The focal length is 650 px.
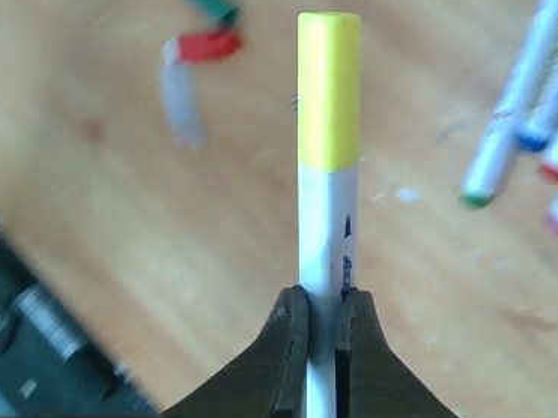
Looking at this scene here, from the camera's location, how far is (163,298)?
14.92 inches

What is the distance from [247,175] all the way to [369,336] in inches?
8.85

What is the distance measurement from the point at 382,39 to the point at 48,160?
0.237 meters

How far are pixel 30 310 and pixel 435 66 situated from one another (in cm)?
31.6

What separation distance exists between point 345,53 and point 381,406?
0.205 feet

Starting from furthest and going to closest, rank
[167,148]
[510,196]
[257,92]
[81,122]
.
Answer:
[81,122] → [167,148] → [257,92] → [510,196]

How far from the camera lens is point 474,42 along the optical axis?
24.8 cm

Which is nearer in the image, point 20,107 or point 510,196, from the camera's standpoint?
point 510,196

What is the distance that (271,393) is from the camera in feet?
0.278

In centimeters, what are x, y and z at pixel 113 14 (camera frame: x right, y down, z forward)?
(-8.7, -10.4, 36.1)

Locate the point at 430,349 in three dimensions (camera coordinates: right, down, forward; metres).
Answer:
(0.069, 0.063, 0.284)

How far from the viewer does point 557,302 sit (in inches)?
9.68

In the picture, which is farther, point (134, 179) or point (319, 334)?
point (134, 179)

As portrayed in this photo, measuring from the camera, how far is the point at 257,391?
0.086 metres

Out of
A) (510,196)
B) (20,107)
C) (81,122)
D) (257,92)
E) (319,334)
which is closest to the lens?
(319,334)

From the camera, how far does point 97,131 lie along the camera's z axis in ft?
1.265

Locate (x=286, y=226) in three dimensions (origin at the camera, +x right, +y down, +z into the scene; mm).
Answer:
(5, 9, 318)

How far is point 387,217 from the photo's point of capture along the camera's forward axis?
0.285 meters

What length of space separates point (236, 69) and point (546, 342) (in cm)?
18.9

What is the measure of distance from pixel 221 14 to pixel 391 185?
0.372 feet

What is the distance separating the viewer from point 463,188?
0.856 feet

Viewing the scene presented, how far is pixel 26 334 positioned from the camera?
0.453 metres

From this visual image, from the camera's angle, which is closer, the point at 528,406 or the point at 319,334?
the point at 319,334
